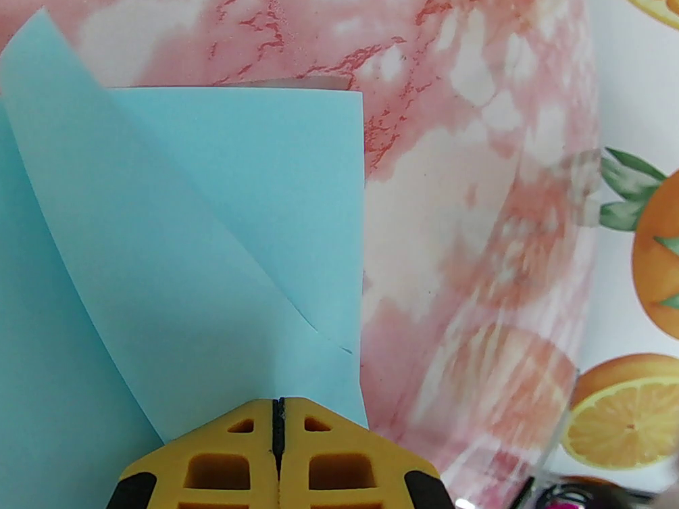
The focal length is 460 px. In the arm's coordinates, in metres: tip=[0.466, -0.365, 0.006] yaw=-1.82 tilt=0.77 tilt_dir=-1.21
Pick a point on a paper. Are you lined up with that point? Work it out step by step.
Paper: pixel (25, 262)
Where the gripper would land if lowered straight down: (251, 403)
Gap right in the picture ≈ -0.044 m
Gap up in the picture ≈ 0.037 m
Picture right, in the arm's axes = (cos(yaw), sin(yaw)) = (cos(-1.82), sin(-1.82)) = (-0.247, -0.969)
Picture up, in the arm's axes = (-sin(yaw), cos(yaw)) = (0.969, -0.247)
Move = gap right × picture right + gap up × picture up = -0.044 × (-0.247, -0.969) + 0.037 × (0.969, -0.247) = (0.047, 0.033) m
New position = tip + move = (0.466, -0.365) + (0.047, 0.033) = (0.513, -0.332) m
Length of the move = √(0.047² + 0.033²) = 0.057 m
Lined up (within 0.02 m)? 0.057 ≥ 0.02, so no
